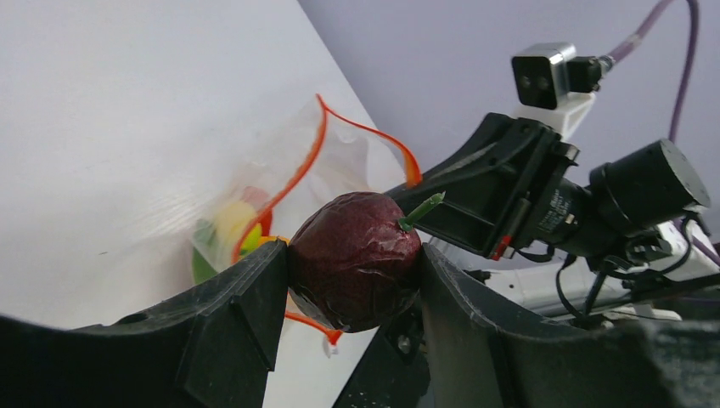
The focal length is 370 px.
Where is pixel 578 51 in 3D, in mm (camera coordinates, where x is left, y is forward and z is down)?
(-375, 641, -275)

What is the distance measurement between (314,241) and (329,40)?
2.558 ft

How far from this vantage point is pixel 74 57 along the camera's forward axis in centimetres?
38.9

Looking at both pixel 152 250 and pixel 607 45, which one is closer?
pixel 152 250

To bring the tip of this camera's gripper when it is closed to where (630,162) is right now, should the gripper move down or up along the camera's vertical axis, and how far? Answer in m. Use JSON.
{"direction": "up", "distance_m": 0.050}

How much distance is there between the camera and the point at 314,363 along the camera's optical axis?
0.472 meters

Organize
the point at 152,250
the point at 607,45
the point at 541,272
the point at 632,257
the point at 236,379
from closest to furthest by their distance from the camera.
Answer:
the point at 236,379
the point at 632,257
the point at 152,250
the point at 541,272
the point at 607,45

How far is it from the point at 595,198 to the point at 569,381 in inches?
11.46

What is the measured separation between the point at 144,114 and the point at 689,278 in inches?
26.77

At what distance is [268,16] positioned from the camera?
2.227ft

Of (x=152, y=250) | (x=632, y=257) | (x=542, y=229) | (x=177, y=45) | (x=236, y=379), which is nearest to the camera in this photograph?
(x=236, y=379)

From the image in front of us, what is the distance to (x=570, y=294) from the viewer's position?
52.7cm

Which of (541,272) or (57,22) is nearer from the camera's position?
(57,22)

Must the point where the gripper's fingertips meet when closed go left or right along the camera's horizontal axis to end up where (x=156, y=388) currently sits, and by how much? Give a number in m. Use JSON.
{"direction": "left", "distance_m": 0.029}

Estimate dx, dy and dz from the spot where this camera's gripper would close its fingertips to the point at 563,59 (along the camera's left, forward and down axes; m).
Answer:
(-0.142, 0.103, -0.119)

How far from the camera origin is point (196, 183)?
1.452ft

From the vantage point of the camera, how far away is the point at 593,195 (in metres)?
0.288

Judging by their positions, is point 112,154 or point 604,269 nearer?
point 604,269

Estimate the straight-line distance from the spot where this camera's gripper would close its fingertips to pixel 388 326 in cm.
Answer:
48.6

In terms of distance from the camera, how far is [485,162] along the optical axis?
0.251 meters

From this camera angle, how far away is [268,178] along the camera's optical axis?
1.738 ft

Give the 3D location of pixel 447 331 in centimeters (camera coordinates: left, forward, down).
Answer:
(-2.1, 9.3, 3.1)

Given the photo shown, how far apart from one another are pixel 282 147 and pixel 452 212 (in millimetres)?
383

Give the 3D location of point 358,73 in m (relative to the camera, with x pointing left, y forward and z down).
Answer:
(0.014, 0.815, -0.298)

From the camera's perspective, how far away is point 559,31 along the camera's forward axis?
2.093 feet

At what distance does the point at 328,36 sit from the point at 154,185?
0.558 m
